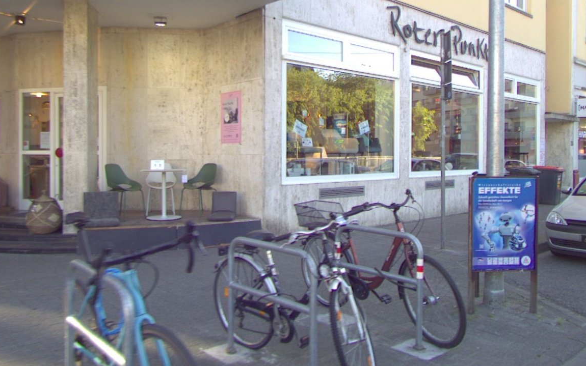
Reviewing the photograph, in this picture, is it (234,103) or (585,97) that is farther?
(585,97)

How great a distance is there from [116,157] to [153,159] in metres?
1.32

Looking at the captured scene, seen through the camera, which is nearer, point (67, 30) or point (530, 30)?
point (67, 30)

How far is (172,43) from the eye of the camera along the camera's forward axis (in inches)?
349

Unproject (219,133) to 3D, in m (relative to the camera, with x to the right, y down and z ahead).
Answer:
(-1.28, -0.84, 8.69)

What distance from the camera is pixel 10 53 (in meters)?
9.20

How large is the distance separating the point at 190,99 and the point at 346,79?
9.65 m

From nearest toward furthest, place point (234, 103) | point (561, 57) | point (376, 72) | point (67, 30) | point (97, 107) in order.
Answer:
point (67, 30) < point (97, 107) < point (234, 103) < point (376, 72) < point (561, 57)

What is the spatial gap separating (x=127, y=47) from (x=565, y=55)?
1467cm

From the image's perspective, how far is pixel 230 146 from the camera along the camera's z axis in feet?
27.9

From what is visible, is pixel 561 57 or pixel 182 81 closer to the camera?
pixel 182 81

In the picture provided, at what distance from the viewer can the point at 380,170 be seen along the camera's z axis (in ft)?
32.8

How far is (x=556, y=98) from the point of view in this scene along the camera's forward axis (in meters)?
17.4

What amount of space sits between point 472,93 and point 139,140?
27.7 ft

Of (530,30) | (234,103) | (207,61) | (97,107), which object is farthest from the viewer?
(530,30)

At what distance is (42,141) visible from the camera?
9139 mm

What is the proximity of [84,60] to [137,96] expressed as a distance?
1713mm

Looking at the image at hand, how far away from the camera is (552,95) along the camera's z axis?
1748cm

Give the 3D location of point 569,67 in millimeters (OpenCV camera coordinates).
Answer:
(9069, -3684, 17047)

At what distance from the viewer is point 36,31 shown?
353 inches

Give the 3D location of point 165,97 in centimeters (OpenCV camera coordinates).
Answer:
(-230, -148, 893)

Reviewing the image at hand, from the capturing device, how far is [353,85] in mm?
20305

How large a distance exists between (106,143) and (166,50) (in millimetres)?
1923
